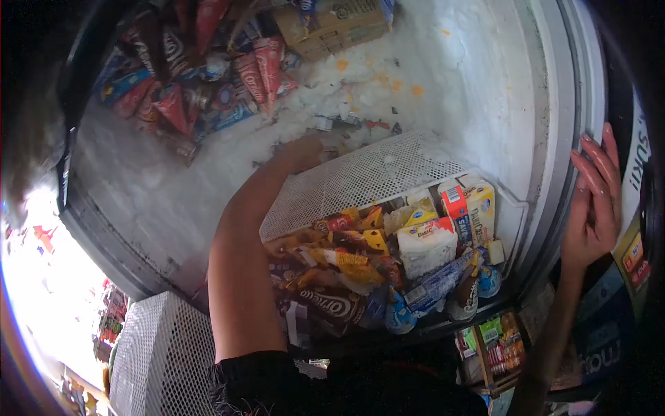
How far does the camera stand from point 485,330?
2.219 feet

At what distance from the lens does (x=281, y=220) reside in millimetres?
373

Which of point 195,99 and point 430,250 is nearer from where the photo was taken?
point 430,250

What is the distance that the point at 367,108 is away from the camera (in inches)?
19.71

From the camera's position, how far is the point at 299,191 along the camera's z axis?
0.427 m

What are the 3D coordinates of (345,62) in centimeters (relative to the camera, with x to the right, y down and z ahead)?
(2.8, -31.8, 37.4)

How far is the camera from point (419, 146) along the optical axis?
0.352 meters

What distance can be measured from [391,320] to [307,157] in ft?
1.264

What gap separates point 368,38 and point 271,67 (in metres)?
0.204

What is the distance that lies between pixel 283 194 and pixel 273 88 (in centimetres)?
22.0

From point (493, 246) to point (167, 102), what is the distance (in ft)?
1.799

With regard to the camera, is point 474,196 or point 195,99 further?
point 195,99

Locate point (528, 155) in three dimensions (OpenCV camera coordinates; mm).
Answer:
(200, -57, 141)

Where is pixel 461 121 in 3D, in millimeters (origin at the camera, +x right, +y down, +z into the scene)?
(195, -135, 258)

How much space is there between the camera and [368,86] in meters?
0.443

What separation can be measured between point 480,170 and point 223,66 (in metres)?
0.429

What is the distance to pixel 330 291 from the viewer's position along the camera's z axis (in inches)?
12.95

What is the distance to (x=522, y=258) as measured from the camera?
0.226m

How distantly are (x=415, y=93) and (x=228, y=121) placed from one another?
1.333 feet

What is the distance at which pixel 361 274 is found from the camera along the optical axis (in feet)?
0.810
